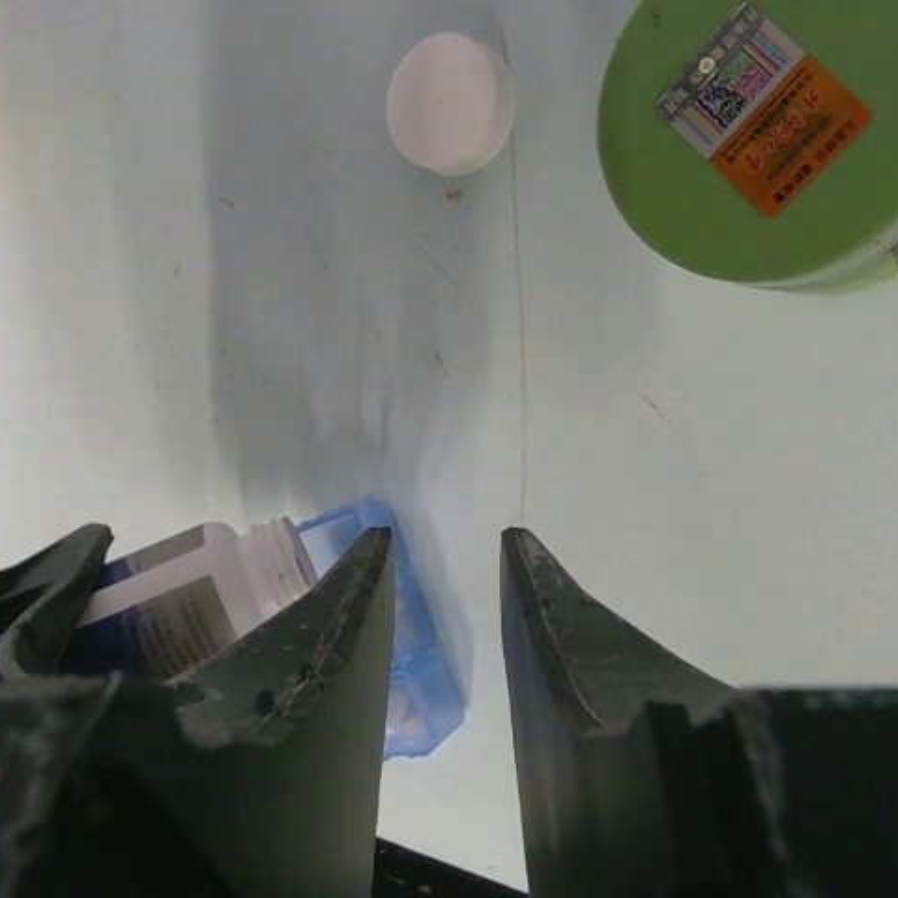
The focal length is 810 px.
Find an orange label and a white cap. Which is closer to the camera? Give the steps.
Orange label: at (809, 120), depth ≈ 10.8 cm
White cap: at (451, 88), depth ≈ 24.4 cm
Depths: 10.8 < 24.4
Answer: orange label
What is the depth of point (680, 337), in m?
0.225
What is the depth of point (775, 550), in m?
0.220
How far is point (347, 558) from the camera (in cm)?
12.6
